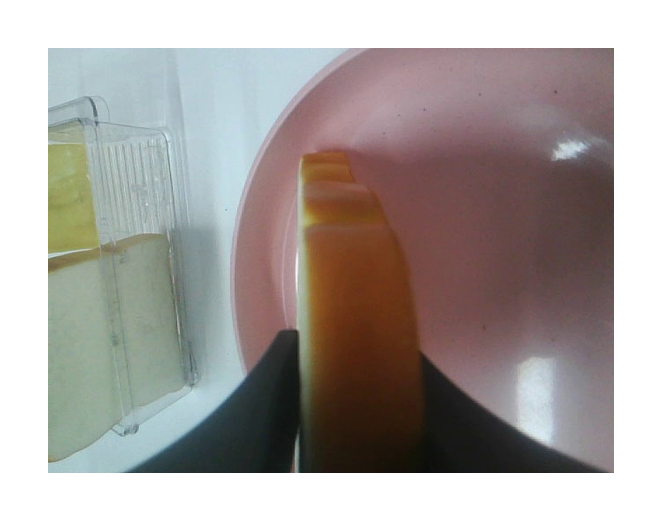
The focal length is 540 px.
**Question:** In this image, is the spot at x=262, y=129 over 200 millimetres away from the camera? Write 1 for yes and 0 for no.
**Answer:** 1

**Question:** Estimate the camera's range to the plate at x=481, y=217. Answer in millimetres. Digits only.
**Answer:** 185

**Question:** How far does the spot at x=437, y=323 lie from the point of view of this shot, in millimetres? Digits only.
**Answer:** 202

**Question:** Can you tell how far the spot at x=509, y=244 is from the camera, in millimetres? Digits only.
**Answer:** 181

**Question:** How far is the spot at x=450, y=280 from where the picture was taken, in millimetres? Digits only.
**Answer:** 196

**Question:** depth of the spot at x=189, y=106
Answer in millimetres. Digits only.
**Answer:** 273

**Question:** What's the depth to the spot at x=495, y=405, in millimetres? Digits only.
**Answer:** 196

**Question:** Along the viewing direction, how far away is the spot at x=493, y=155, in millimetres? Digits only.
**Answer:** 178

